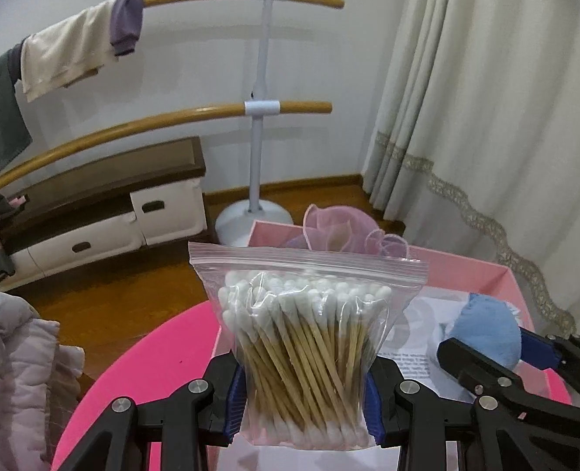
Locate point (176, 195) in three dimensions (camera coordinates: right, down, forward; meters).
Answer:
(-0.456, -0.167, 1.023)

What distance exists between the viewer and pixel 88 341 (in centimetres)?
87.8

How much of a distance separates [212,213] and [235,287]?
142.6 centimetres

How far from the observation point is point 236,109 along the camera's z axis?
88.5 centimetres

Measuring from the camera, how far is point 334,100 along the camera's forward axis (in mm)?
1365

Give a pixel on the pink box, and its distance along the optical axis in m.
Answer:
(465, 266), 0.256 m

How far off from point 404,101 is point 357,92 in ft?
1.073

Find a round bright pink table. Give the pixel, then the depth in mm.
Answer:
(160, 367), 193 mm

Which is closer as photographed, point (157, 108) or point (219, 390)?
point (219, 390)

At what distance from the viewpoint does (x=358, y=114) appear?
1474 mm

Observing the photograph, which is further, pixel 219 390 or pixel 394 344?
pixel 394 344

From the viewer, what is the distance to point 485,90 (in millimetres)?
725

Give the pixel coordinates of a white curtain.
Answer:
(519,135)

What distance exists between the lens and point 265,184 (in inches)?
64.13

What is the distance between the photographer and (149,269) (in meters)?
1.182

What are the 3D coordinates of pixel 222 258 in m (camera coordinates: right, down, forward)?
(-0.028, 0.009, 0.113)

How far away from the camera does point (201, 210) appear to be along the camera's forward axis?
3.719 ft

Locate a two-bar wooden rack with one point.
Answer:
(264,105)

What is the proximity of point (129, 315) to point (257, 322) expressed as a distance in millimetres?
1183

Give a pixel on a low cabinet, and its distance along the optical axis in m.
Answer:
(125, 218), 0.977 m

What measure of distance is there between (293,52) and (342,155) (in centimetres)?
75.7

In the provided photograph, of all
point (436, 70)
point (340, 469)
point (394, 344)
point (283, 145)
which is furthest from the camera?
point (283, 145)
